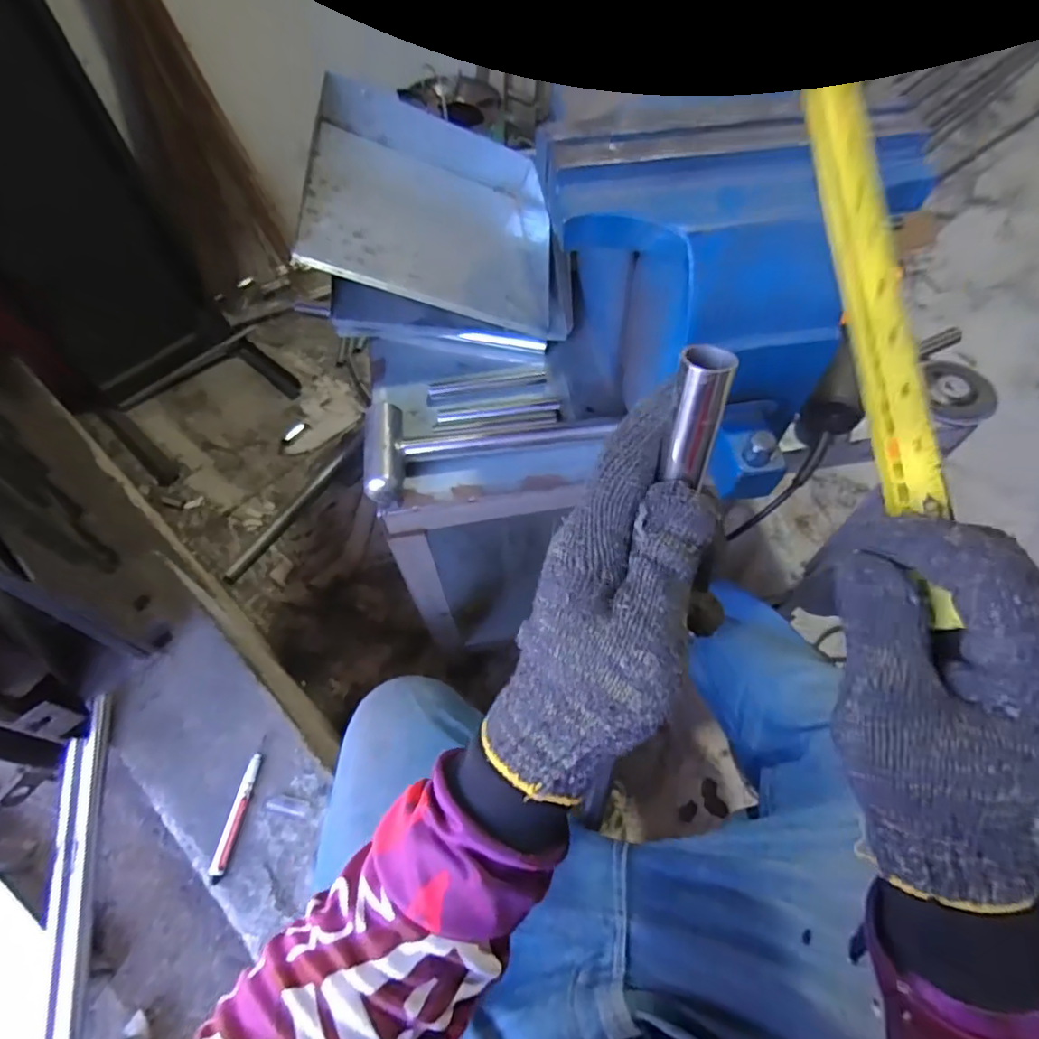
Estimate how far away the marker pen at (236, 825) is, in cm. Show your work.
Edge pixels: (261, 753), (212, 884)
Real size parallel to the image plane ≈ 13.5 cm
Apparent size = √((261 - 212)² + (884 - 753)²) = 140 px
Focal length ≈ 580 px
Distance = focal length · real size / apparent size = 580 · 13.5 / 140 = 55.9 cm
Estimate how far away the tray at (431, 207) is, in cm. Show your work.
Edge pixels: (305, 177), (568, 258)
Real size parallel to the image plane ≈ 31.1 cm
Apparent size = √((568 - 305)² + (258 - 177)²) = 275 px
Distance = focal length · real size / apparent size = 580 · 31.1 / 275 = 65.6 cm
